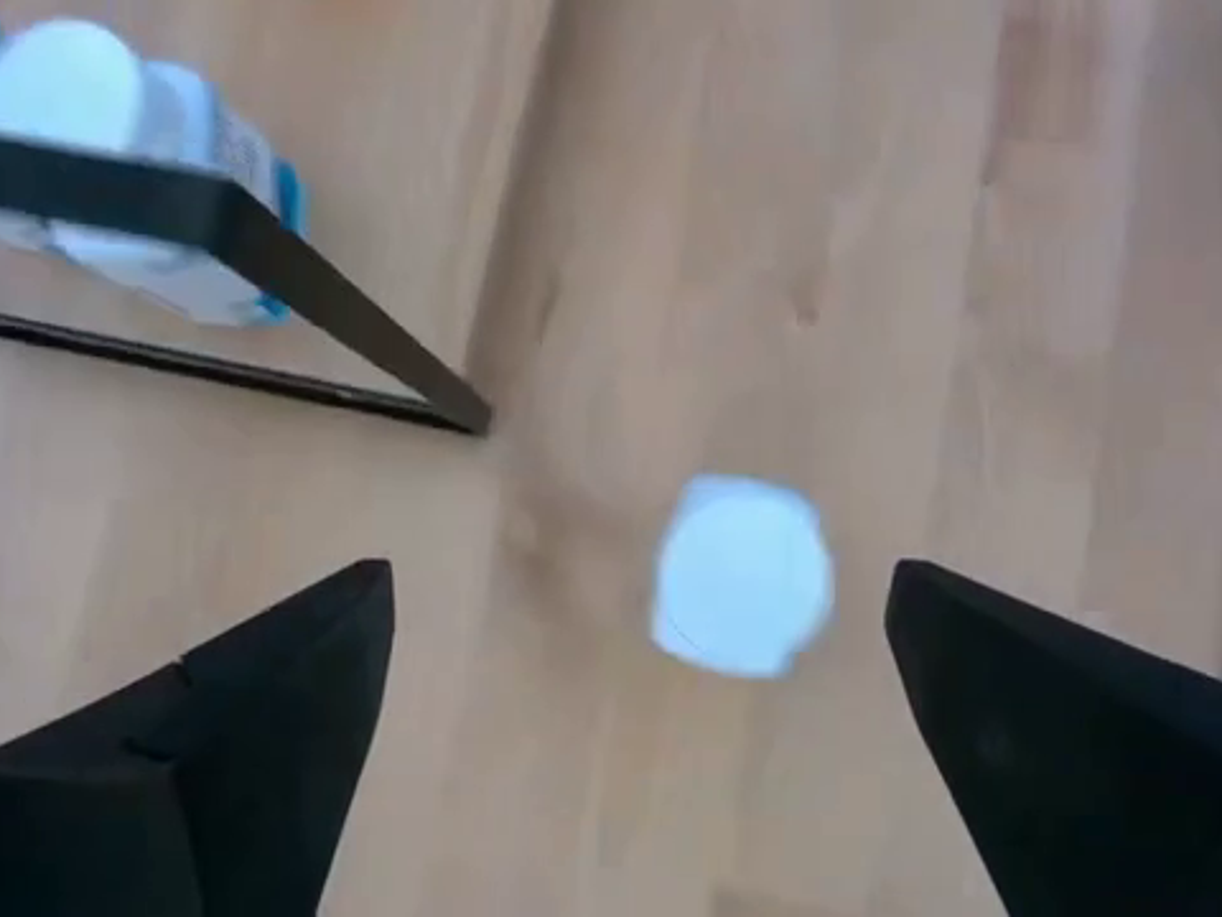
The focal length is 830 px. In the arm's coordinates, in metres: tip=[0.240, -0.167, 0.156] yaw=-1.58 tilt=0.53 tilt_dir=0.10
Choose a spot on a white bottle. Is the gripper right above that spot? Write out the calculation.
White bottle: at (72, 92)
Going straight down, the gripper lands at: (628, 613)
Error right in the picture ≈ -0.114 m
Error up in the picture ≈ 0.107 m
Picture right, in the arm's axes = (cos(yaw), sin(yaw)) = (cos(-1.58), sin(-1.58)) = (-0.009, -1.000)
Picture up, in the arm's axes = (-sin(yaw), cos(yaw)) = (1.000, -0.009)
Move = error right · picture right + error up · picture up = -0.114 · (-0.009, -1.000) + 0.107 · (1.000, -0.009) = (0.108, 0.113) m
Goal = tip + move = (0.240, -0.167) + (0.108, 0.113) = (0.348, -0.054) m
Length of the move = √(0.108² + 0.113²) = 0.156 m
Lined up (within 0.02 m)? 0.156 ≥ 0.02, so no
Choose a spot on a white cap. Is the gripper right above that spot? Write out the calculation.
White cap: at (744, 561)
Going straight down, the gripper lands at: (628, 613)
Error right in the picture ≈ 0.027 m
Error up in the picture ≈ 0.011 m
Picture right, in the arm's axes = (cos(yaw), sin(yaw)) = (cos(-1.58), sin(-1.58)) = (-0.009, -1.000)
Picture up, in the arm's axes = (-sin(yaw), cos(yaw)) = (1.000, -0.009)
Move = error right · picture right + error up · picture up = 0.027 · (-0.009, -1.000) + 0.011 · (1.000, -0.009) = (0.011, -0.027) m
Goal = tip + move = (0.240, -0.167) + (0.011, -0.027) = (0.251, -0.194) m
Length of the move = √(0.011² + (-0.027)²) = 0.029 m
Lined up (within 0.02 m)? 0.029 ≥ 0.02, so no
